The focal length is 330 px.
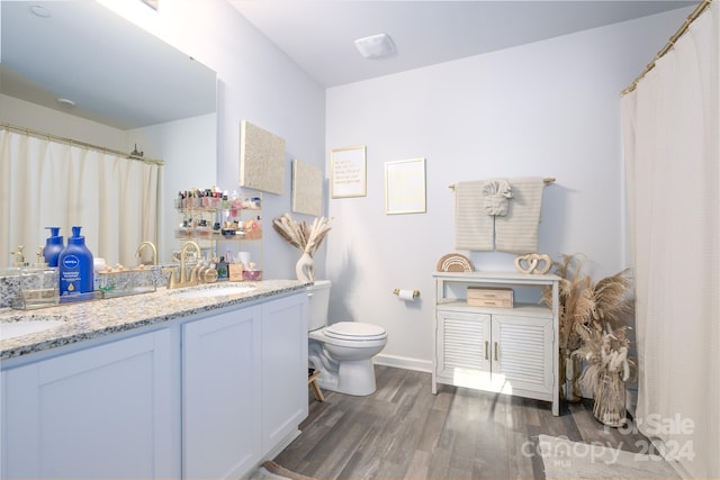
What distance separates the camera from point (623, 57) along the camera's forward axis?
2.21 m

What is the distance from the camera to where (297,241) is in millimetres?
2467

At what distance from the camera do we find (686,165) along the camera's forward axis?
1.39m

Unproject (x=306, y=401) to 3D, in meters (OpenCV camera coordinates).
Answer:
(-0.30, 0.92, 1.84)

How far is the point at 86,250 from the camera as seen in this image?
4.26 ft

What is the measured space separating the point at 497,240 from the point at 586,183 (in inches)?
28.4

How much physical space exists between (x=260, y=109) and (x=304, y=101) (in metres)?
0.60

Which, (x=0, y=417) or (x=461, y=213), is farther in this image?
(x=461, y=213)

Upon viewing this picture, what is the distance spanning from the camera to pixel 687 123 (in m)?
1.39

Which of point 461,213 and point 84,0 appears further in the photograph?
point 461,213

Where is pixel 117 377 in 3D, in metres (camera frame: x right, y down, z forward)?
(-0.69, 0.39, 0.93)

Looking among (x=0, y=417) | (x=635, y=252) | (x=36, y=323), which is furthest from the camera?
(x=635, y=252)

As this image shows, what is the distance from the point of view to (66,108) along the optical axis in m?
1.35

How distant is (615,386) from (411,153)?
6.94 ft

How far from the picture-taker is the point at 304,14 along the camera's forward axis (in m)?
2.12

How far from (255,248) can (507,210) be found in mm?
1820

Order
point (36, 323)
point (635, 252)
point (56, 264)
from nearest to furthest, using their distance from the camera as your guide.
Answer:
1. point (36, 323)
2. point (56, 264)
3. point (635, 252)

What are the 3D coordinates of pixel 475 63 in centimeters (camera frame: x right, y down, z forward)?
(93, -142, 262)

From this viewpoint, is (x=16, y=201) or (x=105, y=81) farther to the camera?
(x=105, y=81)

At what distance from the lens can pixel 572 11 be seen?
6.88 ft

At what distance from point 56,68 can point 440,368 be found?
102 inches

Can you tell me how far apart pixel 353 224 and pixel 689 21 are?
2.33 m

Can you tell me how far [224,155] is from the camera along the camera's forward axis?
2.04m
